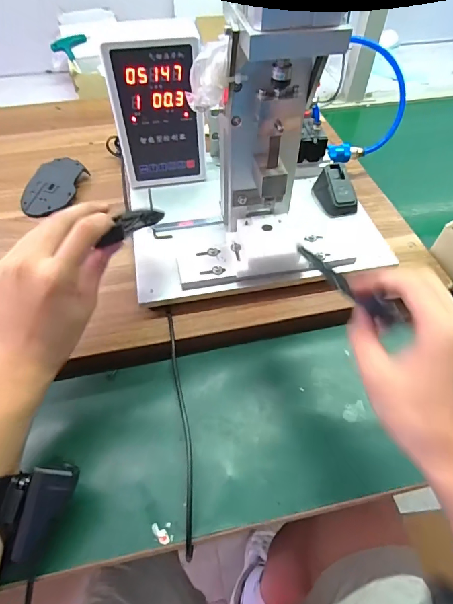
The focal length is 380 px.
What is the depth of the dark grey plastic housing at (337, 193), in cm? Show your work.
Edge pixels: (326, 165), (348, 215)
Real size ≈ 7.1 cm
Size in pixels = √((348 − 326)² + (215 − 165)²) = 55 px
Depth = focal length × real size / size in pixels = 380 × 7.1 / 55 = 49.1 cm
